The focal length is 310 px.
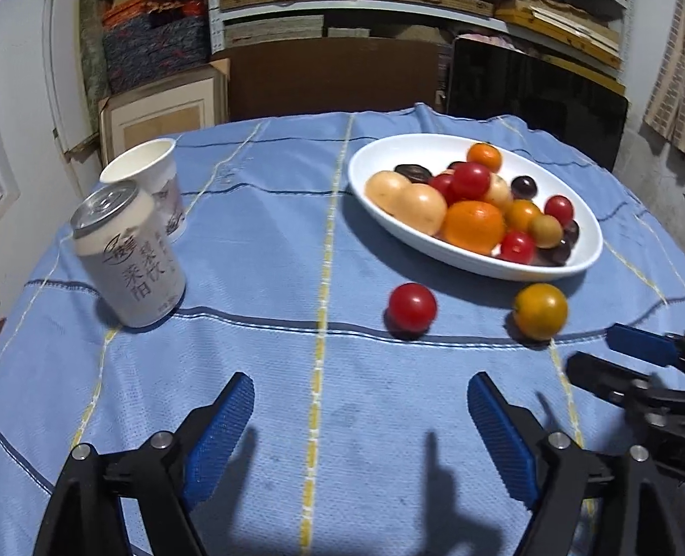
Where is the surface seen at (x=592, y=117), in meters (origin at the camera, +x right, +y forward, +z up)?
(1.124, 0.940, 0.768)

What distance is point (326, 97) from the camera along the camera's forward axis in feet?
3.53

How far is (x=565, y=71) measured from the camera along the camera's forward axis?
0.83m

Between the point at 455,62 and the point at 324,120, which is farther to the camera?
the point at 455,62

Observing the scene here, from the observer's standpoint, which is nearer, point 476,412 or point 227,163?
point 476,412

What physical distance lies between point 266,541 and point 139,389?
4.64 inches

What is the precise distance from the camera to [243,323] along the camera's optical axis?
0.19 meters

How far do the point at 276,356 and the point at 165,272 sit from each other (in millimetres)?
93

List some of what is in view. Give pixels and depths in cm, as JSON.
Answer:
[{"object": "yellow-orange fruit", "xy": [540, 311], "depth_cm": 16.3}, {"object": "white plate", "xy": [370, 162], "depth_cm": 30.0}, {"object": "white drink can", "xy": [129, 258], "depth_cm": 15.3}, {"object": "paper cup", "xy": [149, 177], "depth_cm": 20.1}, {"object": "red tomato", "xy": [411, 306], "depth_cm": 17.3}, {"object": "dark screen", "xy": [537, 94], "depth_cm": 92.8}]

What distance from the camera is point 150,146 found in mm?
227

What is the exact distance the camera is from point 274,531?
0.11 m

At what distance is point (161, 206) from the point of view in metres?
0.23

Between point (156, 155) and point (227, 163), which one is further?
point (227, 163)

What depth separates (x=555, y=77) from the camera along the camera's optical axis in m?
0.86

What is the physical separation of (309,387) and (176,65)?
1.46 metres

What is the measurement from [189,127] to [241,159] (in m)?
0.93

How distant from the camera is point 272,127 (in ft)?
1.54

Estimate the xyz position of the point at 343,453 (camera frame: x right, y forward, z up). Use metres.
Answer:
(-0.001, 0.136, -0.086)
